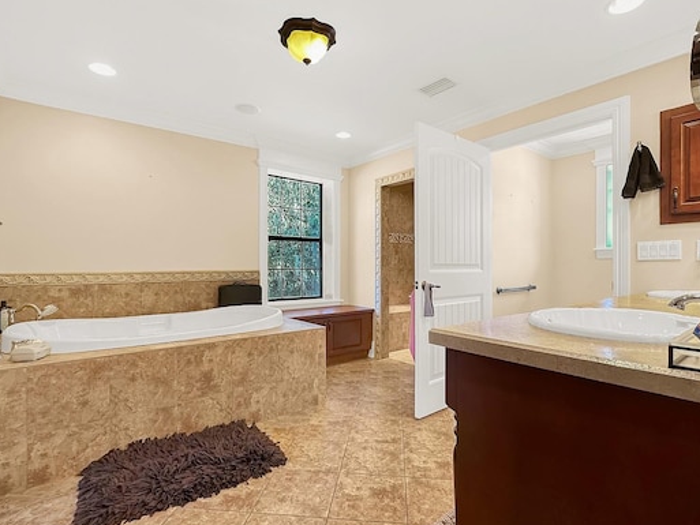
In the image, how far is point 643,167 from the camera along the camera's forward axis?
2126 millimetres

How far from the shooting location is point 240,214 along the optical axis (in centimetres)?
372

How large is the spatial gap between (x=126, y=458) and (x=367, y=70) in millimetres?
2660

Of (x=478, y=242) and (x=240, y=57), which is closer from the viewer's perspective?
(x=240, y=57)

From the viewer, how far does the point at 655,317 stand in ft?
3.45

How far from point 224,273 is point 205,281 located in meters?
0.20

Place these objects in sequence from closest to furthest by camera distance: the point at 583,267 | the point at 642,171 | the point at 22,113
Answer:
the point at 642,171, the point at 22,113, the point at 583,267

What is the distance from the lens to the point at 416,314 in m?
2.45

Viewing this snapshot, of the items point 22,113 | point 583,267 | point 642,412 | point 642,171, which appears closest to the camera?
point 642,412

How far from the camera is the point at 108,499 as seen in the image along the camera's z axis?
5.34ft

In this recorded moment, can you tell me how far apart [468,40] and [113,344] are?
2669 millimetres

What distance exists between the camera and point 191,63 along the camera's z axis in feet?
7.77

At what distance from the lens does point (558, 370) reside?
0.71m

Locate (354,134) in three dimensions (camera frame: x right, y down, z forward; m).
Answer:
(0.04, -1.28, 3.65)

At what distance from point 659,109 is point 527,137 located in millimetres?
835

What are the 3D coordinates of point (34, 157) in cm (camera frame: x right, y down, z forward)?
(-236, -79, 278)

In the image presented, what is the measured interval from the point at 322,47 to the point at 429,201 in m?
1.16

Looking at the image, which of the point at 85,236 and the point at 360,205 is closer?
the point at 85,236

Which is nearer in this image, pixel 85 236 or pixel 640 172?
pixel 640 172

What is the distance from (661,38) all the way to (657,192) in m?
0.86

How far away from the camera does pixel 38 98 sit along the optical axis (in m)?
2.76

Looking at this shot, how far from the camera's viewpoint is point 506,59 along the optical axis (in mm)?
2291

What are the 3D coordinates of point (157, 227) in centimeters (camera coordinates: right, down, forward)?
(-170, -32, 327)
